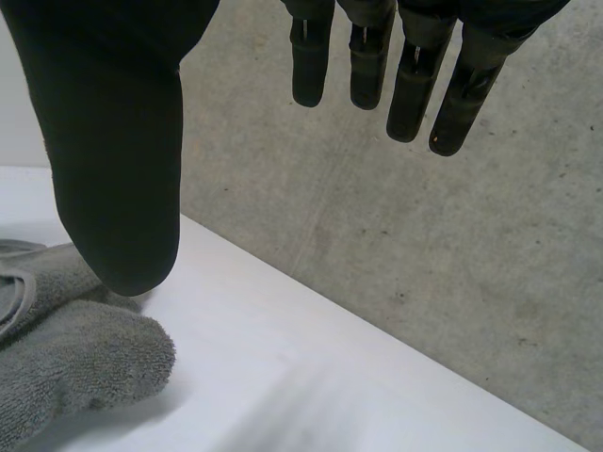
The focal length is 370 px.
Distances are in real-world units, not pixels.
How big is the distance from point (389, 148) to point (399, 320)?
0.315 m

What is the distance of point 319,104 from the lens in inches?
27.75

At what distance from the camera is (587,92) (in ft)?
1.777

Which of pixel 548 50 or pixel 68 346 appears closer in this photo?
pixel 68 346

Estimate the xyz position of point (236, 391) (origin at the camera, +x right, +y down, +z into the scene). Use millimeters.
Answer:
(-66, 183, 402)

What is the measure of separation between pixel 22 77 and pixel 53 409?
707mm

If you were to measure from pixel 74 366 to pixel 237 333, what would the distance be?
0.260 meters

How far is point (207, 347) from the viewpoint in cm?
45.5

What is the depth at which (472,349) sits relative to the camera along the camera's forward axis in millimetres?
636

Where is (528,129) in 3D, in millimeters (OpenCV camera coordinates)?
(360, -146, 576)

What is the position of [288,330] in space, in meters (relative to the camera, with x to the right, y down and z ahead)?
(-0.014, 0.163, 0.561)

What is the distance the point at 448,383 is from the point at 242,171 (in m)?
0.552

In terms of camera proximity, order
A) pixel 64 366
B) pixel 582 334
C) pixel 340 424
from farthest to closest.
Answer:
1. pixel 582 334
2. pixel 340 424
3. pixel 64 366

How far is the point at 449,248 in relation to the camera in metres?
0.637

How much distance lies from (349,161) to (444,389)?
41.7 centimetres

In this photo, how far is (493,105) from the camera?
1.942ft

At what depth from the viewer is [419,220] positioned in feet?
2.143

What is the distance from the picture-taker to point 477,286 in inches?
24.60

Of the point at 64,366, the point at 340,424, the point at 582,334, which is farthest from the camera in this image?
the point at 582,334

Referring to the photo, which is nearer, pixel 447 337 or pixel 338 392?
pixel 338 392

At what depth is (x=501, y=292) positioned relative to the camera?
2.003 feet

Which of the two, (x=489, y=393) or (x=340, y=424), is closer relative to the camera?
(x=340, y=424)

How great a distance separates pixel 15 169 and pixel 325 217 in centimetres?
62.3
